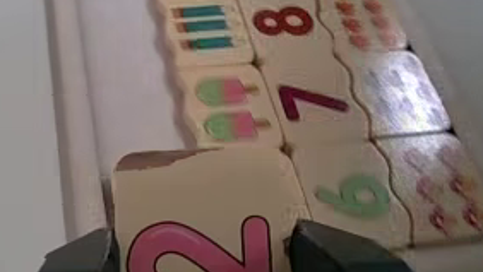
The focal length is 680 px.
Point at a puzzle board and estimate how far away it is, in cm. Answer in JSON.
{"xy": [232, 12], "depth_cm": 24.2}
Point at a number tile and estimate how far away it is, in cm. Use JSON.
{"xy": [204, 218], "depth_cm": 9.9}
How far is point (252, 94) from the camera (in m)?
0.220
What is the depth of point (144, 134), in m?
0.212
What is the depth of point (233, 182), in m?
0.100
